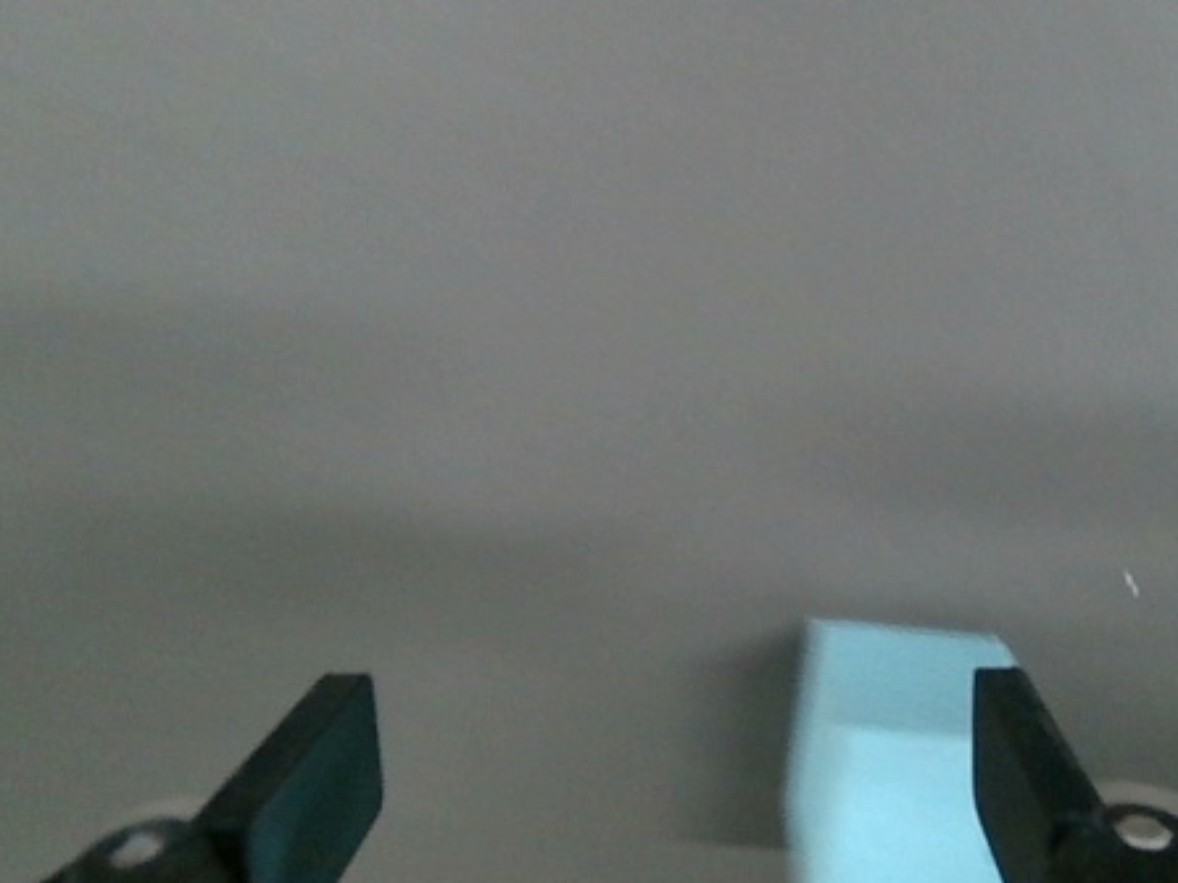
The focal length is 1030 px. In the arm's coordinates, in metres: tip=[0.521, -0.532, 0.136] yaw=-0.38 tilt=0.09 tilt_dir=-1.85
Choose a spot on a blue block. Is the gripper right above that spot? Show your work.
Blue block: at (889, 855)
Going straight down, the gripper lands at: (704, 480)
Gap right in the image ≈ 0.047 m
Gap up in the image ≈ -0.089 m
Image right, in the arm's axes = (cos(yaw), sin(yaw)) = (cos(-0.38), sin(-0.38)) = (0.929, -0.371)
Image up, in the arm's axes = (-sin(yaw), cos(yaw)) = (0.371, 0.929)
Move = gap right · image right + gap up · image up = 0.047 · (0.929, -0.371) + (-0.089) · (0.371, 0.929) = (0.011, -0.100) m
Goal = tip + move = (0.521, -0.532) + (0.011, -0.100) = (0.532, -0.632) m
Length of the move = √(0.011² + (-0.100)²) = 0.101 m
Lined up (within 0.02 m)? 0.101 ≥ 0.02, so no
